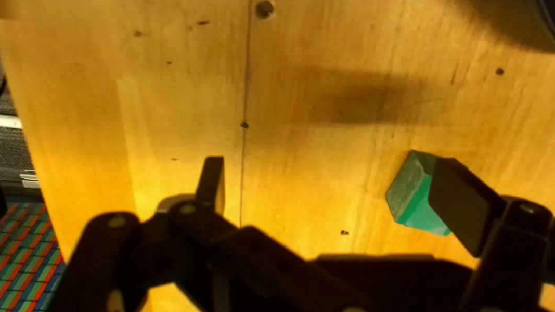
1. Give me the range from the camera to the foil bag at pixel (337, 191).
There isn't a foil bag in this view.
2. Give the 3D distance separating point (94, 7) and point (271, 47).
approx. 0.106 m
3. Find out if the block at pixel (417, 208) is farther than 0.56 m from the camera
nope
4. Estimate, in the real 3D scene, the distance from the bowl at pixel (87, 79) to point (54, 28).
I'd need a view that shows the bowl, and this one doesn't.
